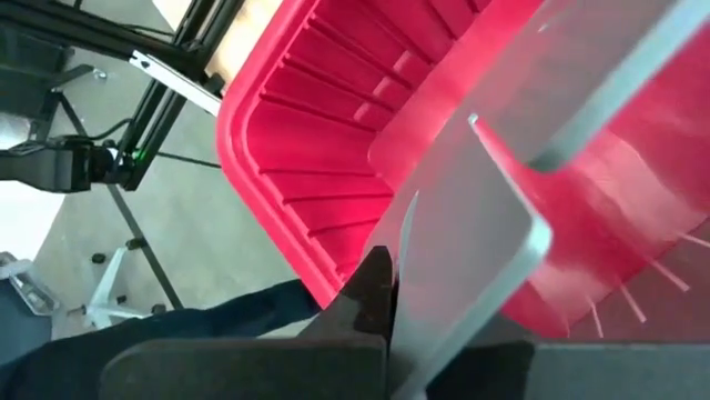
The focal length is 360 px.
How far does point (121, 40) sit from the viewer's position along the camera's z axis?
48.5cm

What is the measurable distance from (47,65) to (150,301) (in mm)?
1622

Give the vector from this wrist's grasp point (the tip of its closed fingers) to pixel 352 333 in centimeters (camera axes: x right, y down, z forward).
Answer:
(-1.2, 0.3, -4.9)

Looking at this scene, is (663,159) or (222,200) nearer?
(663,159)

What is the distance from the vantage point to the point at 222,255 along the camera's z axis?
1712mm

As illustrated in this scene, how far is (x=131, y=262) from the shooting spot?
204.9 cm

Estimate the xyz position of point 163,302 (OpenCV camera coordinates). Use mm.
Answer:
(-1046, 544, 1930)

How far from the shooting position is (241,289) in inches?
65.61

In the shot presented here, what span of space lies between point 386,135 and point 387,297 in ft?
1.012

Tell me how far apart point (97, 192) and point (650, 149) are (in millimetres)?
2617

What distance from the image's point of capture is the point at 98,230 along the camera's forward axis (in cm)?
218.5

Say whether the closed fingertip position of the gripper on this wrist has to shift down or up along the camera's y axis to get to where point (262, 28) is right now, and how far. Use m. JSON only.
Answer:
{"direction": "up", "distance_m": 0.275}

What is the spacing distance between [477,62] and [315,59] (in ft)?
0.502

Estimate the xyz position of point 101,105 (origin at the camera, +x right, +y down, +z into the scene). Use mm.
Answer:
(-1536, -576, 2141)

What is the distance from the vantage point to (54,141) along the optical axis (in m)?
0.594

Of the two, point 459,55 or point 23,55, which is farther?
point 23,55

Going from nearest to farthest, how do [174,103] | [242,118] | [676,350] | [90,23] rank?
[676,350] → [242,118] → [90,23] → [174,103]

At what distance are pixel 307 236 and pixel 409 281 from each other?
0.174 meters

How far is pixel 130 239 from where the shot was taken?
203.8cm

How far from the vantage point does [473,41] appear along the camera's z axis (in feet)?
1.061

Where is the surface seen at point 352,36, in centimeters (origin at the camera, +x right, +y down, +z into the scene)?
(-0.4, -12.1, 26.4)

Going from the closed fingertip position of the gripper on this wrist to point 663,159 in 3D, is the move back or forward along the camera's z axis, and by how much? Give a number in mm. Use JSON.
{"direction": "forward", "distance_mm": 170}

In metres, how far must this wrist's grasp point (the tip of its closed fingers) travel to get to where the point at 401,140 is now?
0.267

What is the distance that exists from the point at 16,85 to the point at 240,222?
178.7 centimetres

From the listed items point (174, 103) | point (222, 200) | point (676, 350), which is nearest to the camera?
point (676, 350)

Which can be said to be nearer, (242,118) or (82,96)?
(242,118)

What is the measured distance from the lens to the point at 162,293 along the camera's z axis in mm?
1933
